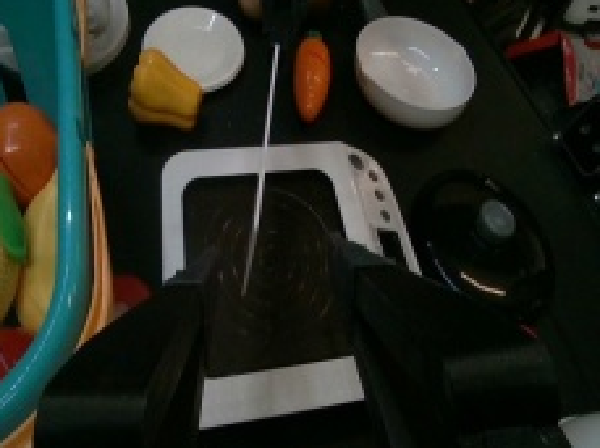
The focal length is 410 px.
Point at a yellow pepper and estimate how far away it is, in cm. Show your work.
Location: (161, 93)
Endpoints: (131, 82), (201, 94)
Apparent size = sqrt((201 - 131)^2 + (94 - 82)^2) = 71 px
Real size ≈ 5.8 cm
Distance = focal length * real size / apparent size = 410 * 5.8 / 71 = 33.5 cm
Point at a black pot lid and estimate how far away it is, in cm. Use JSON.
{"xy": [470, 234], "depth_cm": 32.3}
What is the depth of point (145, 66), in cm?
33.3
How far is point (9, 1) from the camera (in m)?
0.262
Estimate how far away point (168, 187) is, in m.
0.301
